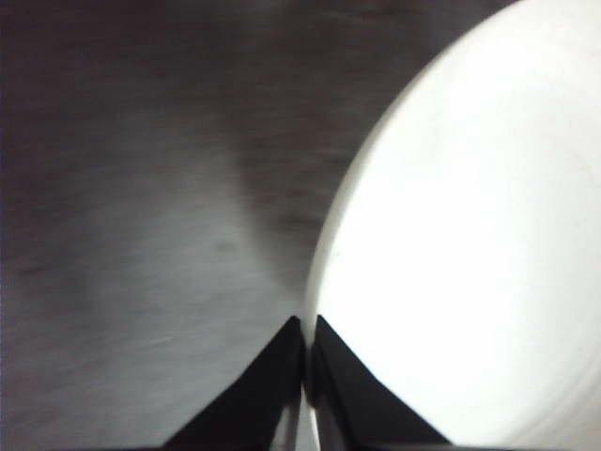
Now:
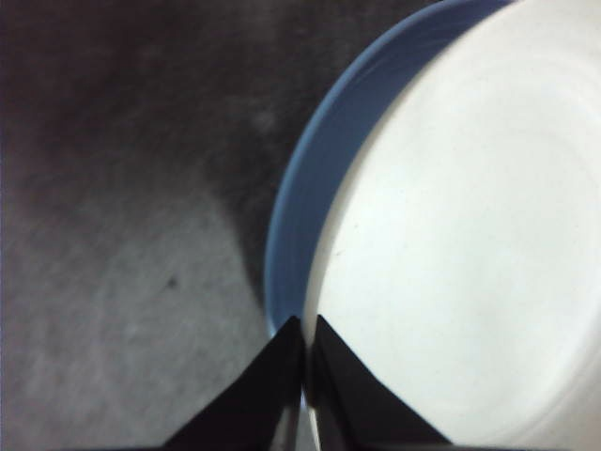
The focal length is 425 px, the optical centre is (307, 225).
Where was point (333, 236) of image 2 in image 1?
moved
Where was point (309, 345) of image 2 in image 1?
on the gripper
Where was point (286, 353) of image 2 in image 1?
on the gripper
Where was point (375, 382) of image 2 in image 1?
on the gripper
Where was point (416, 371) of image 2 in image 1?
out of view
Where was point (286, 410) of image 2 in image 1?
on the gripper
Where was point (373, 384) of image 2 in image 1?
on the gripper
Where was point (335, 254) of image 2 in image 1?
moved
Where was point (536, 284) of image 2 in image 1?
out of view
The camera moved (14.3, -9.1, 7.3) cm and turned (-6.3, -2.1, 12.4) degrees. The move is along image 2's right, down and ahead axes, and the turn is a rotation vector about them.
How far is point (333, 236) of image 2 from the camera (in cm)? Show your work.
Match in image 1: it moved, so can't triangulate
Depth ≈ 12.7 cm
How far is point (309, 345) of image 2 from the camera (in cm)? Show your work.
Match in image 1: it moves with the camera, so can't triangulate
Depth ≈ 10.8 cm
